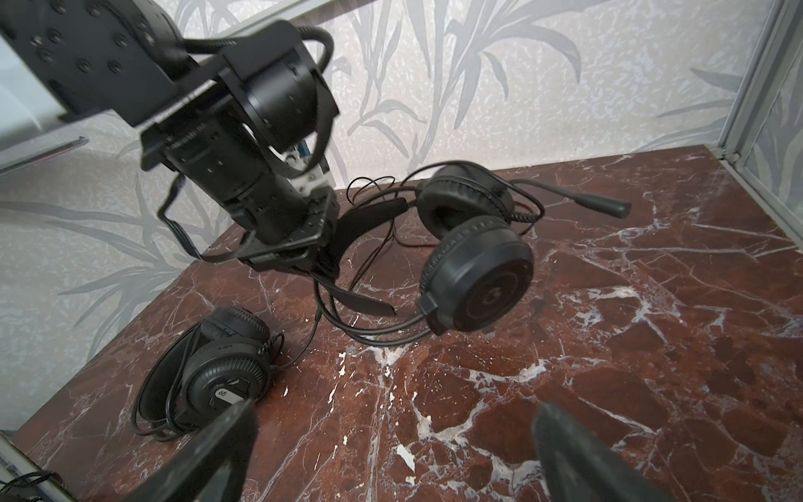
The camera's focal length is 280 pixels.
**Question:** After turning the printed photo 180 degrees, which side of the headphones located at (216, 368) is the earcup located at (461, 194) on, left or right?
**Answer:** left

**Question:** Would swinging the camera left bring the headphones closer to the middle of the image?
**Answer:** yes

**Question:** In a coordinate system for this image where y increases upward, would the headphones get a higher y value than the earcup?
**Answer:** no

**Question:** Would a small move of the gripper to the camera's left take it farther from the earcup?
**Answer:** yes

